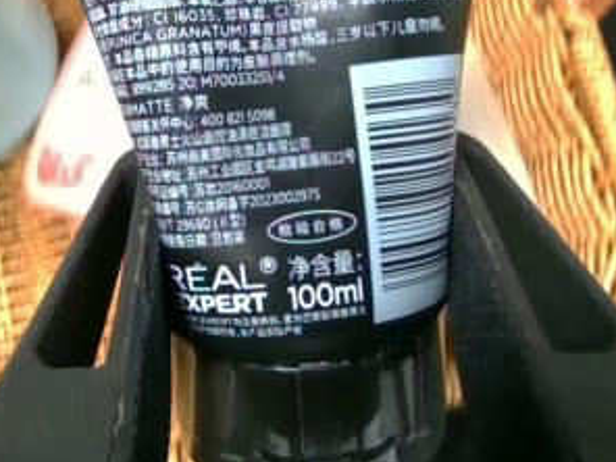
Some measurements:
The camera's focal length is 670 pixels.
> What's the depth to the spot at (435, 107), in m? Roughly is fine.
Its depth is about 0.09m.
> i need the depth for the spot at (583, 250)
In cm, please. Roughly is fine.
Maybe 20cm.
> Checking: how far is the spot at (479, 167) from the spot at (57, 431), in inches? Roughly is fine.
3in or so.
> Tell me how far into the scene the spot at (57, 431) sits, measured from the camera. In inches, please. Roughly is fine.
That's 3in.
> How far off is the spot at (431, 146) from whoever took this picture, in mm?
The depth is 93mm.
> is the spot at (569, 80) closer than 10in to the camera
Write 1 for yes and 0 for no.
1
